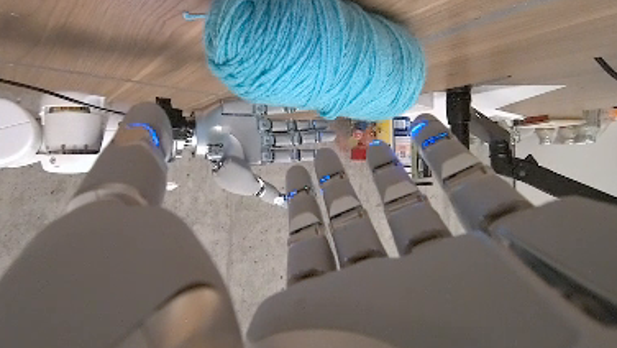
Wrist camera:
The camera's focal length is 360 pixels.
Prompt: Judging from the image, how far is the yarn at (314,40) from the spot at pixel (25,215)?
Response: approximately 73.4cm

Prompt: How much distance separates the camera from the yarn at (314,40)?
Response: approximately 29.5cm

Prompt: Which of these two is further from the camera: the spot at pixel (396,123), the spot at pixel (465,64)?
Response: the spot at pixel (396,123)

Prompt: What depth would a depth sensor at the camera report for the spot at pixel (566,137)?
Response: approximately 150.6cm

Prompt: At what distance from the camera does the spot at pixel (25,215) appear?
Response: approximately 69.3cm

